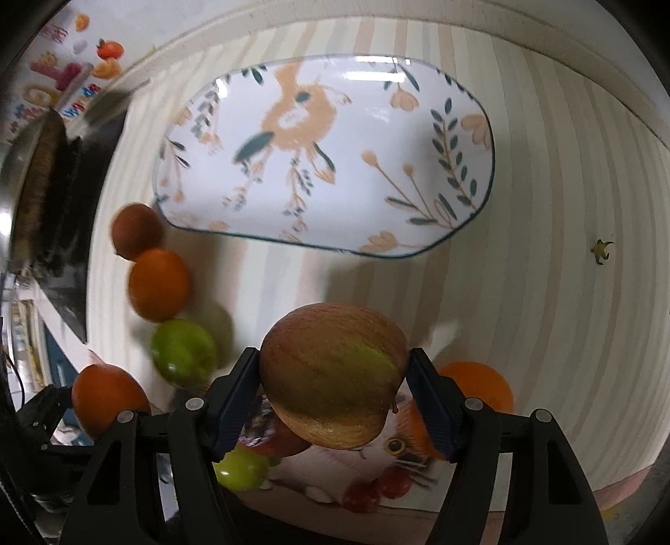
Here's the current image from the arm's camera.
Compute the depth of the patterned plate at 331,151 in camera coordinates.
About 168 millimetres

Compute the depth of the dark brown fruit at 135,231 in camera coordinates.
About 181 millimetres

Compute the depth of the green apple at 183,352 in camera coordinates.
About 159 millimetres

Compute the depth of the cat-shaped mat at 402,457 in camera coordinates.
About 163 millimetres

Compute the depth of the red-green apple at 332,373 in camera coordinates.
About 84 millimetres

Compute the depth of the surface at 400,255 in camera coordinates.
About 138 millimetres

